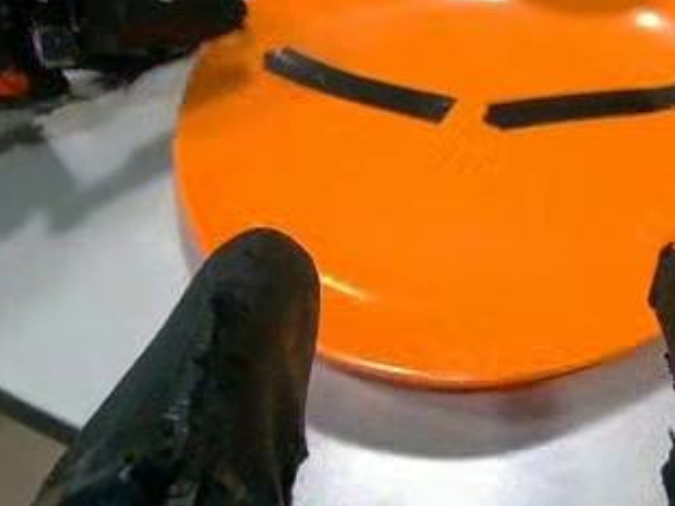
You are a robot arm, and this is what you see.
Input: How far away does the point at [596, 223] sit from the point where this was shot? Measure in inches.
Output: Approx. 11 in
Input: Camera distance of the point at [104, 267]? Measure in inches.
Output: Approx. 12 in
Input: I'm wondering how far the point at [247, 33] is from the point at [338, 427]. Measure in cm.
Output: Approx. 19 cm
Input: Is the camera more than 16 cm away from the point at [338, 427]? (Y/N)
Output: Y
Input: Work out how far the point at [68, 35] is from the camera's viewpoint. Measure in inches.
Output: Approx. 12 in
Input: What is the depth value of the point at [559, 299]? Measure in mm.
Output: Approx. 254 mm
